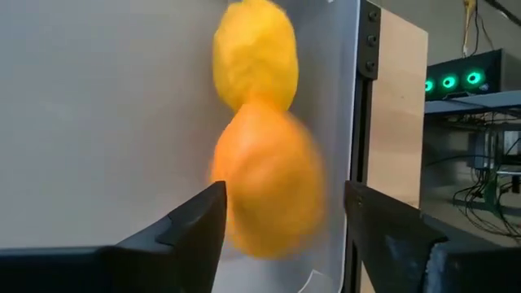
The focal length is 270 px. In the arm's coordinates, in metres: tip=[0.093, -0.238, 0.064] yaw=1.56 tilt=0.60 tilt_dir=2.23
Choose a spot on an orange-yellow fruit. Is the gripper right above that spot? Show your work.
Orange-yellow fruit: pixel (266, 163)
Going straight down, the gripper lands at: (268, 186)
Gap right in the picture ≈ 0.000 m
Gap up in the picture ≈ 0.011 m
Picture right, in the arm's axes = (cos(yaw), sin(yaw)) = (cos(1.56), sin(1.56)) = (0.011, 1.000)
Picture up, in the arm's axes = (-sin(yaw), cos(yaw)) = (-1.000, 0.011)
Move = gap right × picture right + gap up × picture up = 0.000 × (0.011, 1.000) + 0.011 × (-1.000, 0.011) = (-0.011, 0.000) m
New position = tip + move = (0.093, -0.238) + (-0.011, 0.000) = (0.082, -0.238) m
Distance to move = √((-0.011)² + 0.000²) = 0.011 m
Lined up (within 0.02 m)? 0.011 < 0.02, so yes
